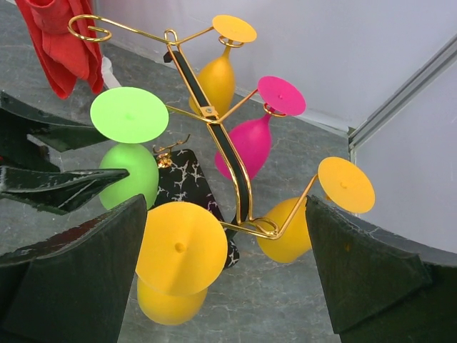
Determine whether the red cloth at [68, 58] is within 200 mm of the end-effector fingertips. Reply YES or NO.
NO

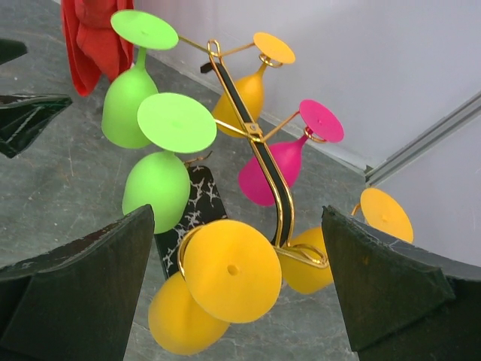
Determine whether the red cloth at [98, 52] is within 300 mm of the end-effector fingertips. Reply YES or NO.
NO

